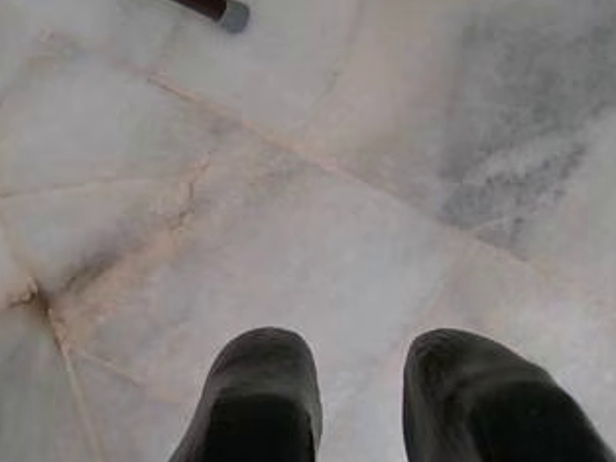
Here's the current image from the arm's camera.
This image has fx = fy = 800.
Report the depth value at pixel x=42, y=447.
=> 63.7 cm
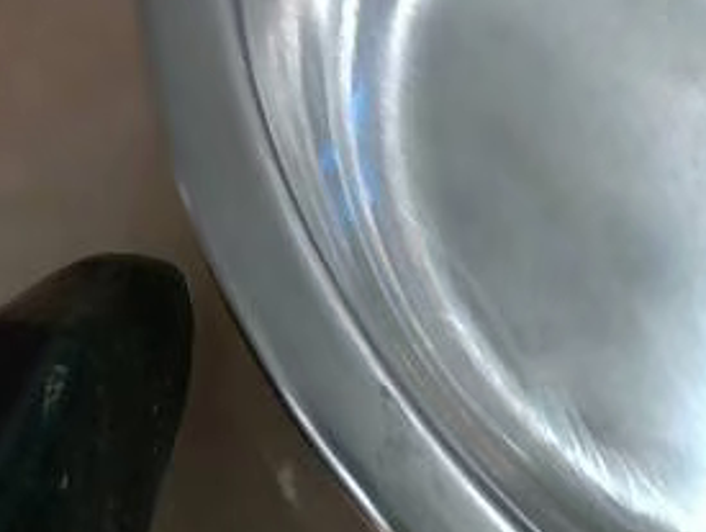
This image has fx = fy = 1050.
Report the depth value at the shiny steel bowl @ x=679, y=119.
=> 14.7 cm
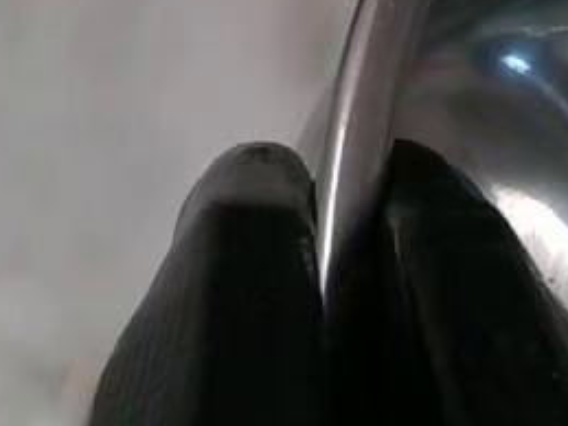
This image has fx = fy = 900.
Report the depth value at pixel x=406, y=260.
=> 7.2 cm
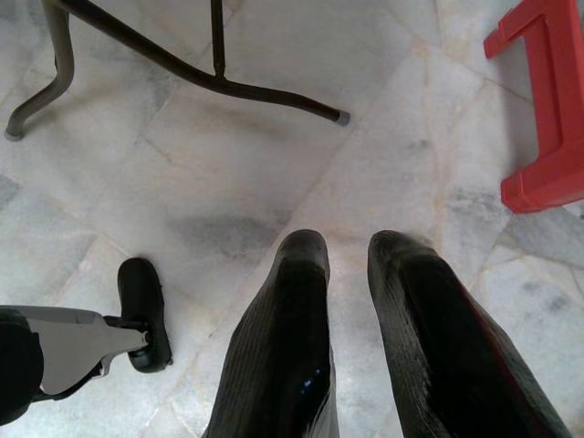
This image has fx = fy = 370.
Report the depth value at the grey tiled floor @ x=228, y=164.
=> 69.6 cm
